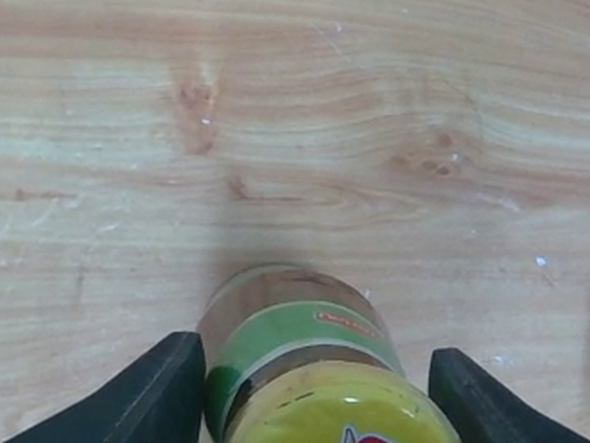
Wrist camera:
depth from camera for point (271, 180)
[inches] 11.1 inches
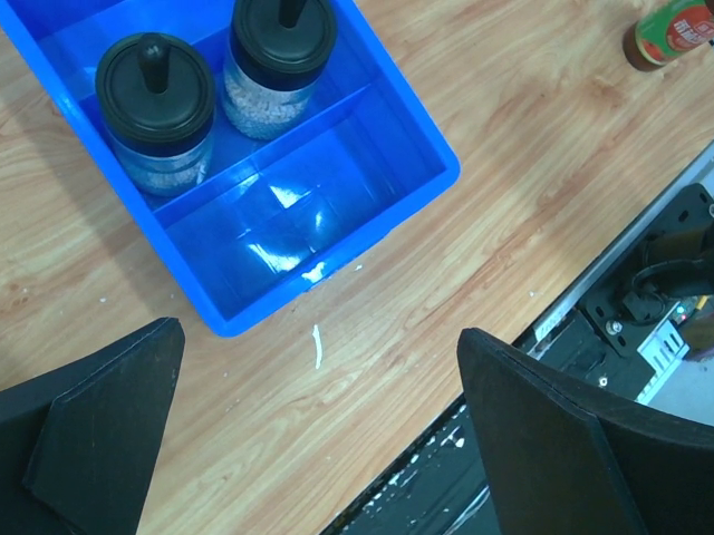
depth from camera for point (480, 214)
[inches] 17.2 inches
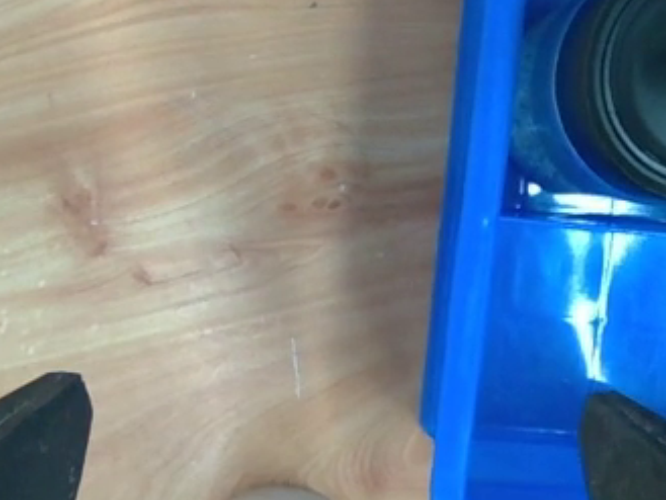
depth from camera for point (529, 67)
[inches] 9.4 inches
